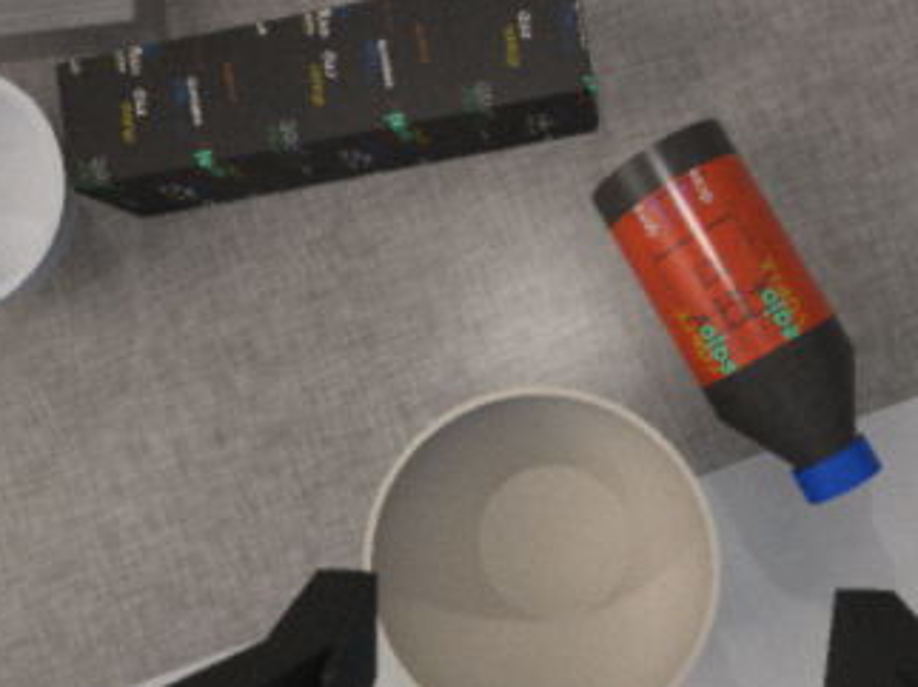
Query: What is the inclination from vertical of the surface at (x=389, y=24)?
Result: 90 deg
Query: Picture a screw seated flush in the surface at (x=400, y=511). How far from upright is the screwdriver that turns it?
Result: 73 deg
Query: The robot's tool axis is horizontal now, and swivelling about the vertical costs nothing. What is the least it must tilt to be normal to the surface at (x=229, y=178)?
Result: 0 deg
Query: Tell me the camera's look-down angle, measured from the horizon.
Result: 79 deg
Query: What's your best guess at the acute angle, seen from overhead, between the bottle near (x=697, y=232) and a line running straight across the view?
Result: 61 deg
